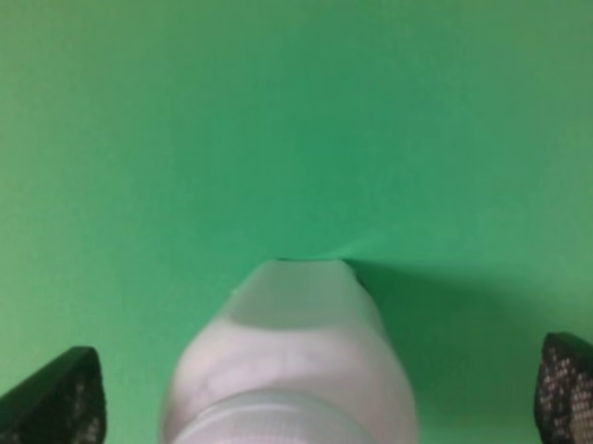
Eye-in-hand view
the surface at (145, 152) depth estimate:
0.243 m.
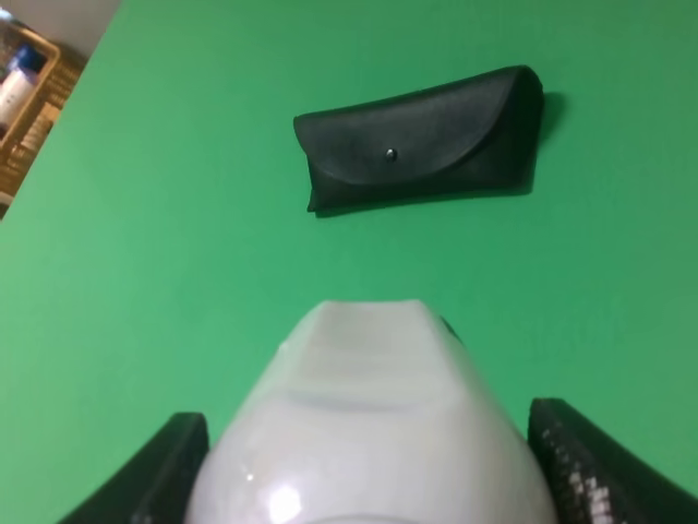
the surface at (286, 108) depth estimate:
0.609 m.
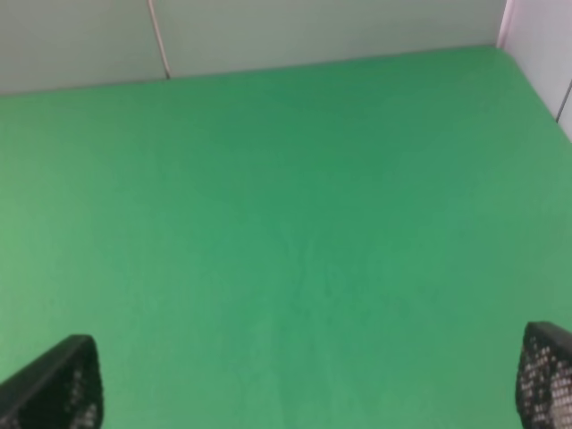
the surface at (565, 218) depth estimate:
0.467 m.
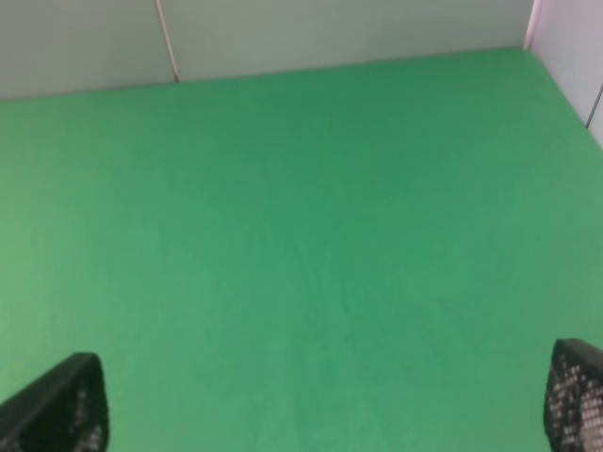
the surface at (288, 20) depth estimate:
0.625 m.
